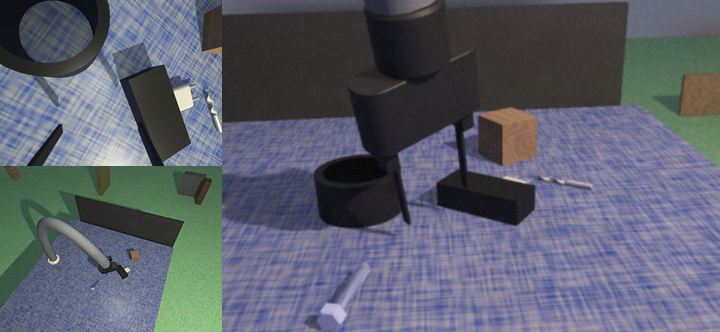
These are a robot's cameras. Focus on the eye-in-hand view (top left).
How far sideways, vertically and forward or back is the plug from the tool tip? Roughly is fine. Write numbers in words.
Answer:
right one hundred ten millimetres; up sixteen millimetres; forward forty-four millimetres
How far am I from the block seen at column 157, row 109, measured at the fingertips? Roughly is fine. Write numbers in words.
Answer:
sixty-three millimetres
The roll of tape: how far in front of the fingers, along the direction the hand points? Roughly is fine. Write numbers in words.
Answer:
eight millimetres
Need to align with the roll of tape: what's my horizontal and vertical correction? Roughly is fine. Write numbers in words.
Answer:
left seventy-five millimetres; up seventy-seven millimetres
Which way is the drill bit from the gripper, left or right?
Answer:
right
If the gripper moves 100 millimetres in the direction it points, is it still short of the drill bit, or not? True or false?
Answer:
false
